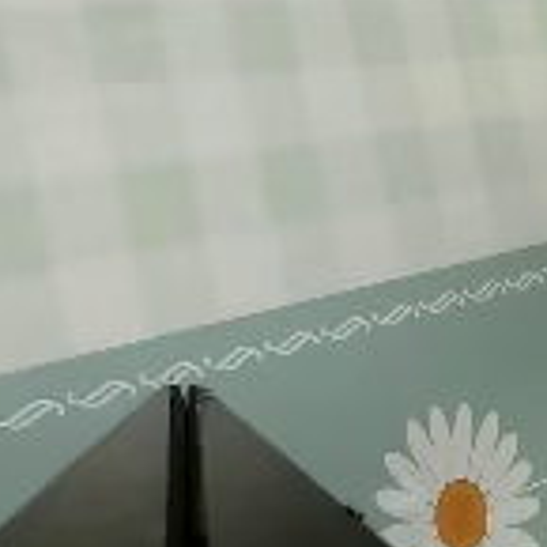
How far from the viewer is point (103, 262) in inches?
15.40

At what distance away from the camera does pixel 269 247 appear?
17.34 inches

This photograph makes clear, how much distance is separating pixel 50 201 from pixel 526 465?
0.999 ft

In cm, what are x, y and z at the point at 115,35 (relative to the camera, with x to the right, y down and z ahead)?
(-7.2, -10.8, 40.8)

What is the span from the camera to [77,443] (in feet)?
1.226

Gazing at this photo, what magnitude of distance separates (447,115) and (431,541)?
0.758 feet

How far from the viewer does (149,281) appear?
0.402 meters

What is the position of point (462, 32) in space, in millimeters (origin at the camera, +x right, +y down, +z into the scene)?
(108, -139, 531)

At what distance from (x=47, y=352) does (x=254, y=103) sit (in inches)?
6.37

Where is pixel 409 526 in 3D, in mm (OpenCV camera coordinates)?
(69, 128, 465)

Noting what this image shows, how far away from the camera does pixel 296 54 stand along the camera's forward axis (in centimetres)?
46.3

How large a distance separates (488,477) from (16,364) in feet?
0.884

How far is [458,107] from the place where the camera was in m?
0.522

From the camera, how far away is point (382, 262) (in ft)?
1.571

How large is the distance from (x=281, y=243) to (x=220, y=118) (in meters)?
0.067

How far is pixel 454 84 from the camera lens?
523 millimetres

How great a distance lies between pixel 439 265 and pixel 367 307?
0.056 m

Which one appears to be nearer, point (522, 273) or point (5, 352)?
point (5, 352)

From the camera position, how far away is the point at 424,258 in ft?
1.624
